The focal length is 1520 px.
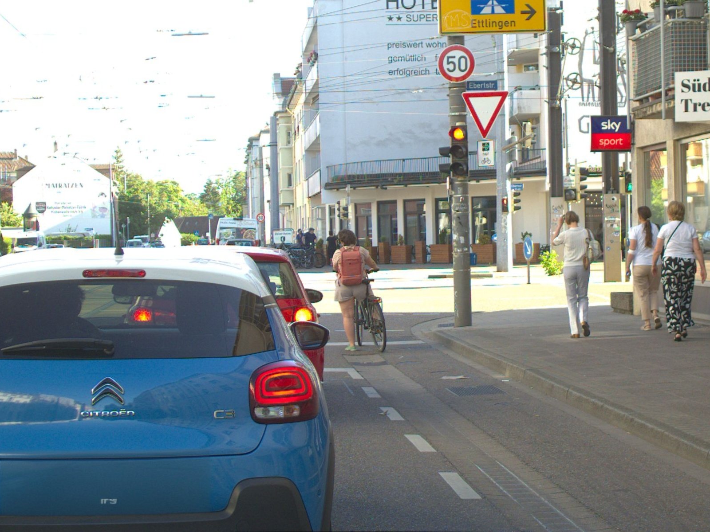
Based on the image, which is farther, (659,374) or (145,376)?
(659,374)

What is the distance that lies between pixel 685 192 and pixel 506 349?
178 inches

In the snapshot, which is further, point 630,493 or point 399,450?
point 399,450

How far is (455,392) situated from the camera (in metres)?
15.5

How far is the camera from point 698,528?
8.03 meters

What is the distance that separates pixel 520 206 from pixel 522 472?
161 feet

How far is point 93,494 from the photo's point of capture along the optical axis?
17.7ft

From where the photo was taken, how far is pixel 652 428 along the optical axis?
1130 cm

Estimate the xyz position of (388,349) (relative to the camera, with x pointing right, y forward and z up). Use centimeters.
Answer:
(46, 2107, -114)

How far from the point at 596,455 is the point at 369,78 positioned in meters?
64.6

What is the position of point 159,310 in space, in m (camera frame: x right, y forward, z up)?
(-0.72, 5.60, -0.17)

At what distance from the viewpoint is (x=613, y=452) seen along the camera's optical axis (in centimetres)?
1079

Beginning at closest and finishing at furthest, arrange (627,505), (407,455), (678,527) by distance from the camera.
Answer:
(678,527) → (627,505) → (407,455)

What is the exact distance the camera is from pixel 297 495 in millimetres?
5482

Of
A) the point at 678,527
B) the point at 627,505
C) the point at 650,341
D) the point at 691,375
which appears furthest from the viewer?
the point at 650,341

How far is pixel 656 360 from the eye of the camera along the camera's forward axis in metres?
16.4

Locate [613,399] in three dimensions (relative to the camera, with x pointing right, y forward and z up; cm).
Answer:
(223, 1311, -114)

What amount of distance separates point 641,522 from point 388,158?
66.6 meters

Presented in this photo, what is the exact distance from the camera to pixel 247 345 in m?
5.63

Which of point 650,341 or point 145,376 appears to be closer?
point 145,376

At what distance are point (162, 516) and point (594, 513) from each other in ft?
12.5

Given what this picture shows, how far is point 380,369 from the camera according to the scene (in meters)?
18.8

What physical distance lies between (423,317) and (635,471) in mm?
18065
